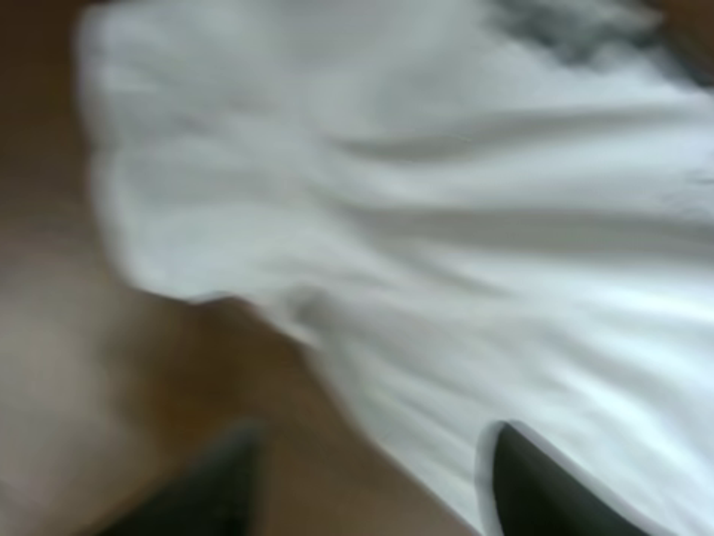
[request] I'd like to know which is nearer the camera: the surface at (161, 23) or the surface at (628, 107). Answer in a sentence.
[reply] Looking at the surface at (161, 23) and the surface at (628, 107), the camera sits closer to the surface at (628, 107).
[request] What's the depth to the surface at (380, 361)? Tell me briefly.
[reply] The camera depth at the surface at (380, 361) is 27.0 cm.
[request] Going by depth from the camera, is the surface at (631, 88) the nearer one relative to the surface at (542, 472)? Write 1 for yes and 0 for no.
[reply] 0
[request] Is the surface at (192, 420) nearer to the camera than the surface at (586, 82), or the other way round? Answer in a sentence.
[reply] In this photo, of the surface at (586, 82) and the surface at (192, 420), the one closer to the camera is the surface at (586, 82).
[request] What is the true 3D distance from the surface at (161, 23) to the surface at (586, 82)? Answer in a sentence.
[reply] The straight-line distance between the surface at (161, 23) and the surface at (586, 82) is 22.9 cm.
